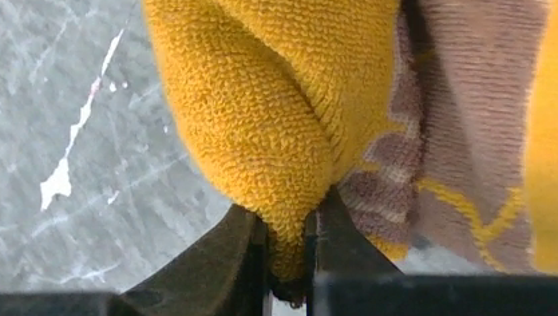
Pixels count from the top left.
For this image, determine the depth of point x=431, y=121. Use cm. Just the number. 13.8
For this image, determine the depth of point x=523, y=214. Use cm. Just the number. 12.2
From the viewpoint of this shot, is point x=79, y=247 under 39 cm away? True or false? true
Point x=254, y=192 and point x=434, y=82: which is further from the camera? point x=434, y=82
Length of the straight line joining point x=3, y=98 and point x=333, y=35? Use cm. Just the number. 24.7
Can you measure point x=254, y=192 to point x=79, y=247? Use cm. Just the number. 19.2
